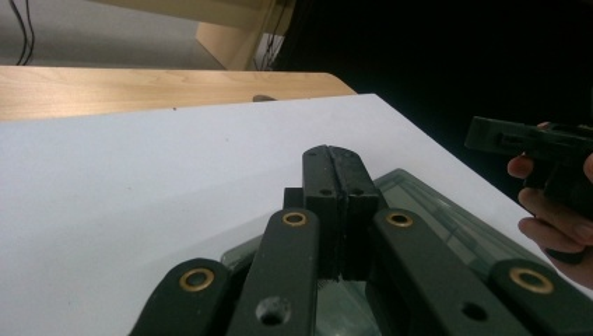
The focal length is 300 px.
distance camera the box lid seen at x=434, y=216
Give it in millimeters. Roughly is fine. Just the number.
260
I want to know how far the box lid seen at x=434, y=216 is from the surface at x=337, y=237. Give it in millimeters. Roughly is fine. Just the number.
209
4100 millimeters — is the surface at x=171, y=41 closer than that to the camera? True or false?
true
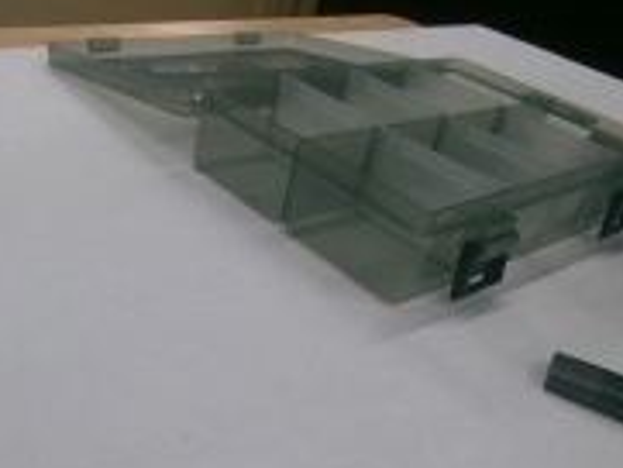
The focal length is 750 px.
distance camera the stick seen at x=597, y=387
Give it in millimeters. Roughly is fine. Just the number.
255
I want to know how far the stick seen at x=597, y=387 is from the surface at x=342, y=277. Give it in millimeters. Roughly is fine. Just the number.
95
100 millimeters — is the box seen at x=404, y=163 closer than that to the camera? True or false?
false
